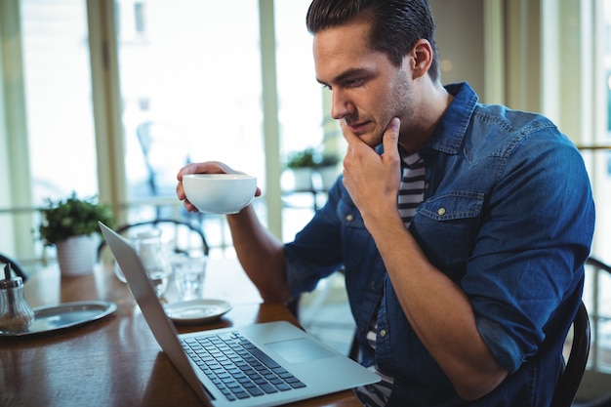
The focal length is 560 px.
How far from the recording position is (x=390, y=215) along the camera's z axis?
1013mm

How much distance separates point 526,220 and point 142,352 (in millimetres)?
686

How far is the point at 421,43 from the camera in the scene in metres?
1.16

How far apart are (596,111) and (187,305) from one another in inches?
96.7

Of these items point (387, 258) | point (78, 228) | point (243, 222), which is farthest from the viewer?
point (78, 228)

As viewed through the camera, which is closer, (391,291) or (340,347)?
(391,291)

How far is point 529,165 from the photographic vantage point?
3.15 ft

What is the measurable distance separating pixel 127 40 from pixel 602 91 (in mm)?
2522

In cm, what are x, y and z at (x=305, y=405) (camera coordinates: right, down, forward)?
(0, 27, 77)

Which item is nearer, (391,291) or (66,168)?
(391,291)

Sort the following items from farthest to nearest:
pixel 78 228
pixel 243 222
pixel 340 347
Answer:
pixel 340 347 > pixel 78 228 > pixel 243 222

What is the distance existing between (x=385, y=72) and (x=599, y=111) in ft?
7.13

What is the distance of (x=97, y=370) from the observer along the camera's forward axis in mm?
897

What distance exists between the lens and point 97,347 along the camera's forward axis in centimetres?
101

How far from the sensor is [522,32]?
299cm

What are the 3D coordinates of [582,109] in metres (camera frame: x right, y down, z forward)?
(1.41, -0.48, 2.88)

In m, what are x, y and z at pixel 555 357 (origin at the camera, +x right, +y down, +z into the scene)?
(0.45, 0.28, 1.02)

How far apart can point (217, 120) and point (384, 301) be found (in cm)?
250

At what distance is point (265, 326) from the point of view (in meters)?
1.12

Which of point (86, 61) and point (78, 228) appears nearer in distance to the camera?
point (78, 228)

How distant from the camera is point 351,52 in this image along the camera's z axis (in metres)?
1.11

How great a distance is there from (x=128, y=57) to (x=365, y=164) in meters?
2.44

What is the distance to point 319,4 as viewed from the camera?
1189mm
